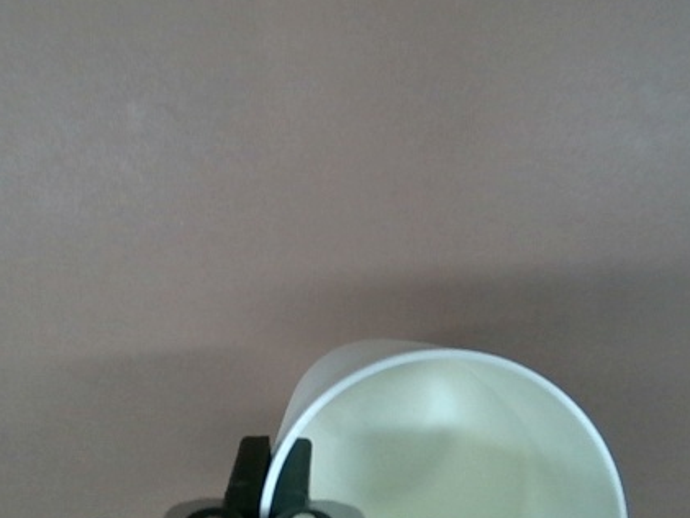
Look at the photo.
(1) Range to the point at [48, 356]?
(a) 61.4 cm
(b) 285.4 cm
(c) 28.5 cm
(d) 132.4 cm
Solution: (c)
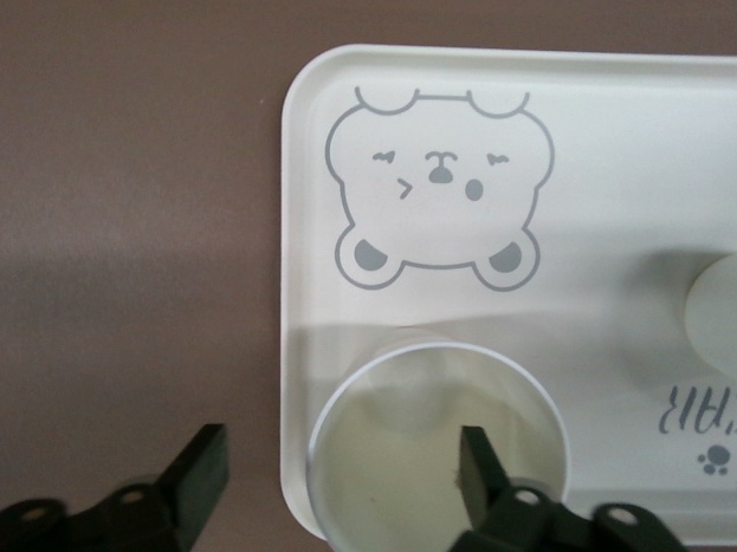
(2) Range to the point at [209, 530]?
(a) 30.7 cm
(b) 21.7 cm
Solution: (b)
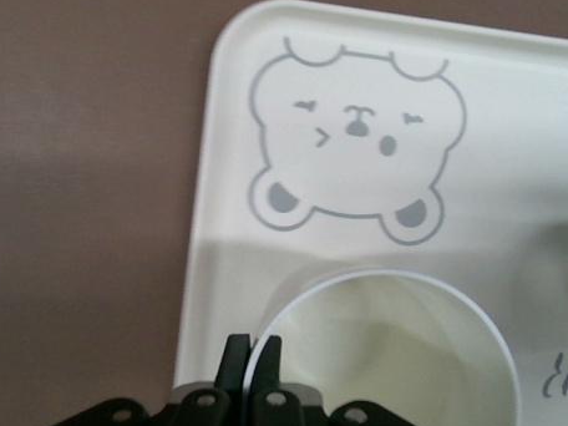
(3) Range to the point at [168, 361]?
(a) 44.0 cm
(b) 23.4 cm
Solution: (b)
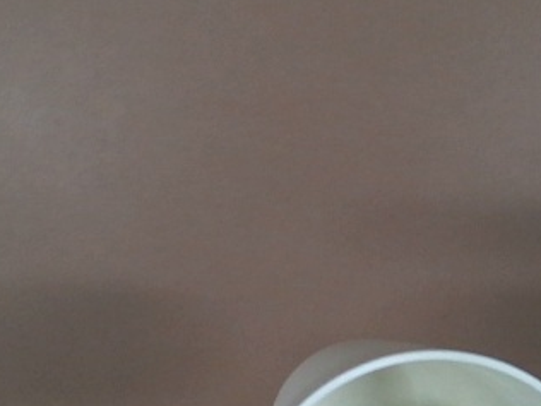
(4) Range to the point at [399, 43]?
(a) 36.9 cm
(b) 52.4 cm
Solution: (a)
